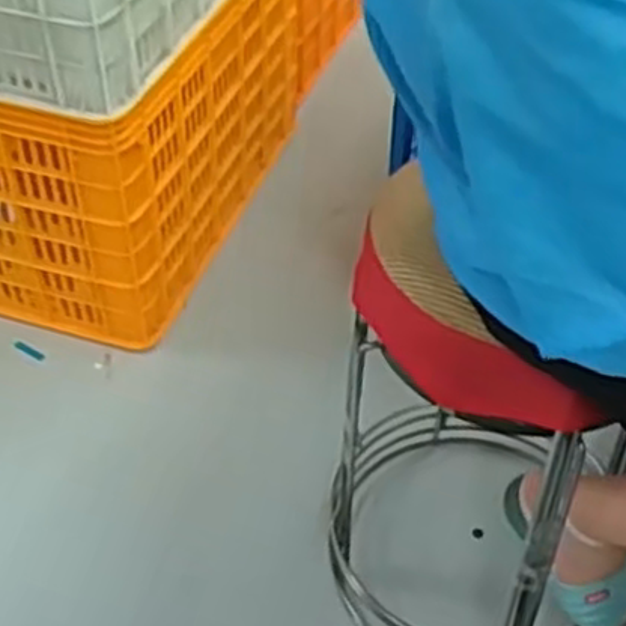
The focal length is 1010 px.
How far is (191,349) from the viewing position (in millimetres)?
1529

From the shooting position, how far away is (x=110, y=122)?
1.22 m

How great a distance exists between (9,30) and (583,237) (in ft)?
2.93

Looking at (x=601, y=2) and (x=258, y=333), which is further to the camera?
(x=258, y=333)

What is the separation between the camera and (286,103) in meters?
1.79

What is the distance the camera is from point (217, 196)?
62.78 inches

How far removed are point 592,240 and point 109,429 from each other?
104.9 cm

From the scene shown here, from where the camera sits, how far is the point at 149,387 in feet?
4.83

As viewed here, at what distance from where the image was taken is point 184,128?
1415 millimetres

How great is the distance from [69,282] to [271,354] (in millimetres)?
317

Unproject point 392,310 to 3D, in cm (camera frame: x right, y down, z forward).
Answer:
(6.9, -0.2, 87.1)

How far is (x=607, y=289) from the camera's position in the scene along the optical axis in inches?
20.00

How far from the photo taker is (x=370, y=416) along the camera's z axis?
130.8cm

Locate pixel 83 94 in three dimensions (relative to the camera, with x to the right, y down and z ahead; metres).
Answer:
(-0.272, -0.260, 1.221)

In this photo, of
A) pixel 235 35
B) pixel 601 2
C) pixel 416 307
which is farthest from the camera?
pixel 235 35

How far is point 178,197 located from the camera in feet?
4.74

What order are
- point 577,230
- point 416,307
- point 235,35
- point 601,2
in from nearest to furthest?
point 601,2 < point 577,230 < point 416,307 < point 235,35

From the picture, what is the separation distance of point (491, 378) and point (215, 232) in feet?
2.92

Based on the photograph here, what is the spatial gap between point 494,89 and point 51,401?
3.581 ft

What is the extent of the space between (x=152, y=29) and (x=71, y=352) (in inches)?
19.12

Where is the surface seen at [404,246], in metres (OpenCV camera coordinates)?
(0.077, -0.056, 0.845)

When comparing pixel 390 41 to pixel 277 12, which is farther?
pixel 277 12

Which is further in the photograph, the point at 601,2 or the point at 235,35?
the point at 235,35
